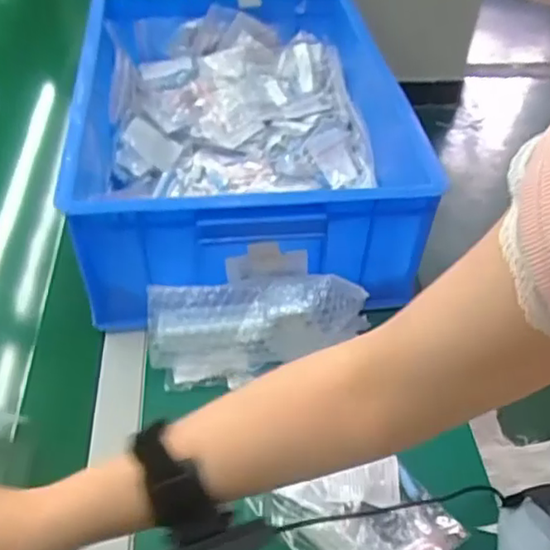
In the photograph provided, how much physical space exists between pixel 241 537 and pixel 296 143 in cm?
50.5

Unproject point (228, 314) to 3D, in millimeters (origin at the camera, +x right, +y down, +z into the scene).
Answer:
(-43, 36, 588)

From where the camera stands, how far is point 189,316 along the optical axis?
580 mm

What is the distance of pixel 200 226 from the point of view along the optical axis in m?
0.536

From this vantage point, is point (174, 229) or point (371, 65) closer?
point (174, 229)

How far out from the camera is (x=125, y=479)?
0.356 metres

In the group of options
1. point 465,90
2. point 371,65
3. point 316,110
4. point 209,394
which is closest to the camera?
point 209,394

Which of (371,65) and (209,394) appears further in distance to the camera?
(371,65)

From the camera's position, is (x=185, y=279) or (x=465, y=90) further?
(x=465, y=90)

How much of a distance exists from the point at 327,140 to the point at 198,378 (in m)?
0.343

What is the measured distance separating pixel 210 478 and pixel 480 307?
183 mm

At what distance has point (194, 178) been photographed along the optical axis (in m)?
0.758

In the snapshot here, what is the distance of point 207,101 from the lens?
798 mm

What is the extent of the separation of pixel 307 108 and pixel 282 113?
35 mm

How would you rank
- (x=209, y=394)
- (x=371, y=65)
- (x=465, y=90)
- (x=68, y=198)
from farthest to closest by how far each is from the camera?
(x=465, y=90), (x=371, y=65), (x=209, y=394), (x=68, y=198)

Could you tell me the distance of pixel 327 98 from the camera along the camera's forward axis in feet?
2.648

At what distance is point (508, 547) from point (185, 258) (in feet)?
1.153

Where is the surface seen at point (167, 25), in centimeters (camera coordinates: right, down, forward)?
(-14.2, -33.1, 83.4)

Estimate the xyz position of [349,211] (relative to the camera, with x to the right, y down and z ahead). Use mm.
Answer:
(67, -56, 557)

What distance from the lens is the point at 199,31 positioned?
0.842 meters

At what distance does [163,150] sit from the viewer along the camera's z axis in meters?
0.769

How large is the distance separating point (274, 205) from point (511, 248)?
313 millimetres

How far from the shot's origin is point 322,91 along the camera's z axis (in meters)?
0.799
